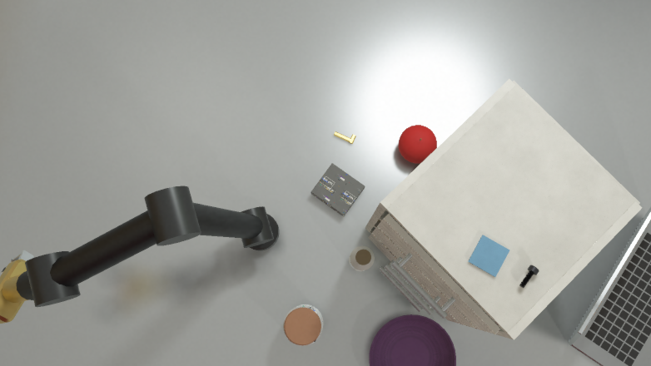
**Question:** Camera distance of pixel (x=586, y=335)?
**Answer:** about 4.1 feet

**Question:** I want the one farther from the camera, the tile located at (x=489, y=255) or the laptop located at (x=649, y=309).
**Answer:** the laptop

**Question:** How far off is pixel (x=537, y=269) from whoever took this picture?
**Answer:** about 2.9 feet

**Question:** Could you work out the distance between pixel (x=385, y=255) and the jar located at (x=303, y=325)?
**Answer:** about 0.8 feet

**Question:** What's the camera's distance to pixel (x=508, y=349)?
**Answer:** about 4.1 feet

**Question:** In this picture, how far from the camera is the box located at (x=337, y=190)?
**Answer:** about 4.2 feet

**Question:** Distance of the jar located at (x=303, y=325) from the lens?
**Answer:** about 3.8 feet

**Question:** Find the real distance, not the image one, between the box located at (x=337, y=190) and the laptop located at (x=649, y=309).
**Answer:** about 2.3 feet

